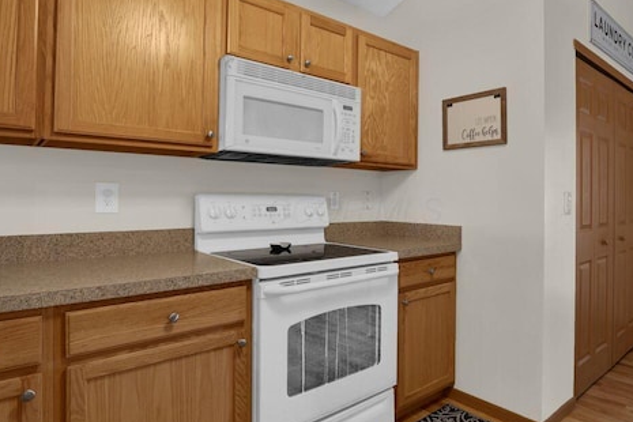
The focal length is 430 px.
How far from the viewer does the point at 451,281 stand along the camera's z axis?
2326 millimetres

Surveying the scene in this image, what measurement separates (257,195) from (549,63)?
5.18 feet

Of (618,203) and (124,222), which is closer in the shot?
(124,222)

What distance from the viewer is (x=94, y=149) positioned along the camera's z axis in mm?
1737

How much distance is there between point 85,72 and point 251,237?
3.29ft

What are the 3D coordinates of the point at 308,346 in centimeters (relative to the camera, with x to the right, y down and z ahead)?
(-3, 53, 169)

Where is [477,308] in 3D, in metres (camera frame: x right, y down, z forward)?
(0.88, 0.53, 2.26)

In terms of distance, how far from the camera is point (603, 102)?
253cm

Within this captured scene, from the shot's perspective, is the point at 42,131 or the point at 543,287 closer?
the point at 42,131

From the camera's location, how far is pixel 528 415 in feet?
6.56

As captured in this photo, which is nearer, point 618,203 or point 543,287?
point 543,287

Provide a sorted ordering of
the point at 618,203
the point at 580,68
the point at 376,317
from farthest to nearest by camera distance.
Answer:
the point at 618,203 > the point at 580,68 > the point at 376,317

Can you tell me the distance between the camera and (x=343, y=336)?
1.81 meters

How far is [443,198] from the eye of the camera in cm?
245

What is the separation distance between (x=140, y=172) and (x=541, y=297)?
6.37 ft

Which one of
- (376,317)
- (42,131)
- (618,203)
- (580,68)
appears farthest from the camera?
(618,203)

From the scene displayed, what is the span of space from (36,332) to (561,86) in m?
2.36

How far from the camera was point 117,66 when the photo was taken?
1627mm

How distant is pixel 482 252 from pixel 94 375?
1.80 m

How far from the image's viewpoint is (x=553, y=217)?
79.4 inches

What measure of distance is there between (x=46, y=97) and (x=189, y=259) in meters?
0.75

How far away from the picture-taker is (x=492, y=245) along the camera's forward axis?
217 centimetres

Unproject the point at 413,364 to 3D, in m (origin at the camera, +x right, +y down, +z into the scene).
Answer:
(0.49, 0.78, 2.14)
